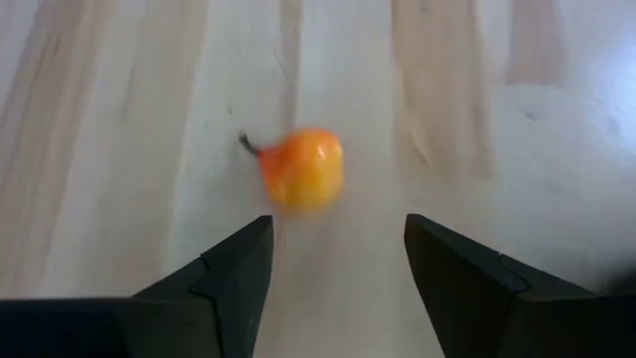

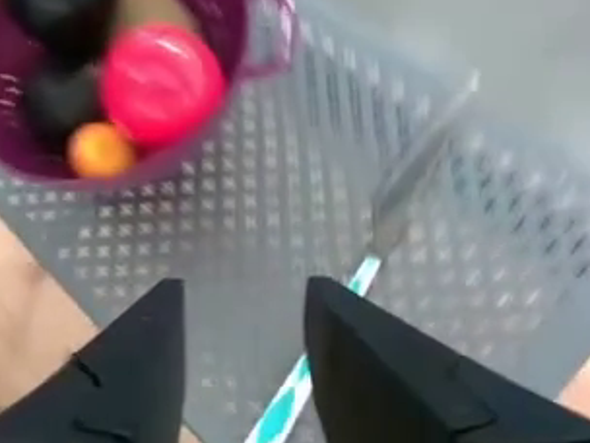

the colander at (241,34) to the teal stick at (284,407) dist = 173 mm.
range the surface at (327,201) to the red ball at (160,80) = 109 mm.
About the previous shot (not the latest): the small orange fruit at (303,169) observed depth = 116 mm.
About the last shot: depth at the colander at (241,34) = 292 mm.
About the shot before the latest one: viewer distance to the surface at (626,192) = 144 mm.
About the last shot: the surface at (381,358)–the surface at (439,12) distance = 1609 mm.
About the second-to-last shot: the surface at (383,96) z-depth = 153 mm.
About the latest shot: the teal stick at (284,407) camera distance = 292 mm.
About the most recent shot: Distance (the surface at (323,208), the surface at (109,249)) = 115 mm.
